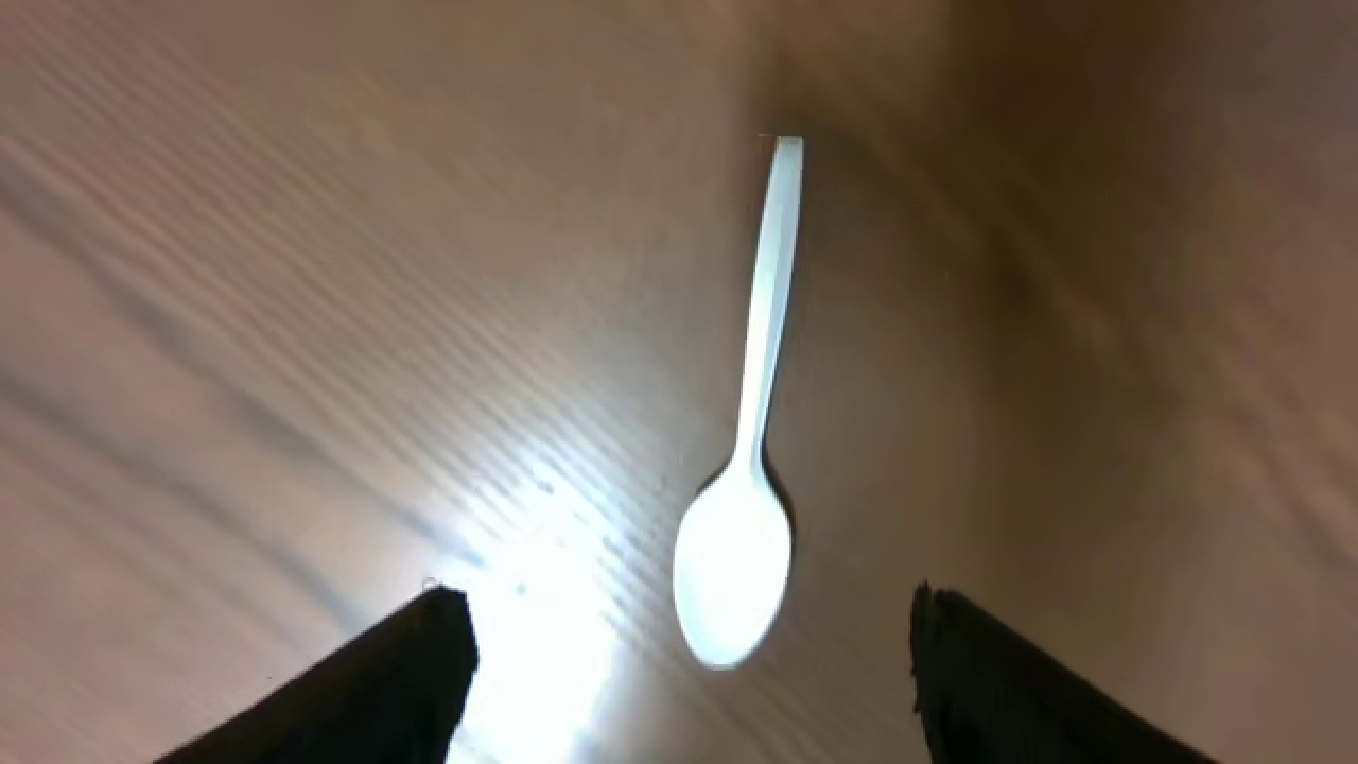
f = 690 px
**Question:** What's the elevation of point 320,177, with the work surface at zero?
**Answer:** Its height is 0.0cm.

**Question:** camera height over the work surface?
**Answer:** It's 22.5cm up.

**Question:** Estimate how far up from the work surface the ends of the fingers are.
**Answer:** The drop is 13.6cm.

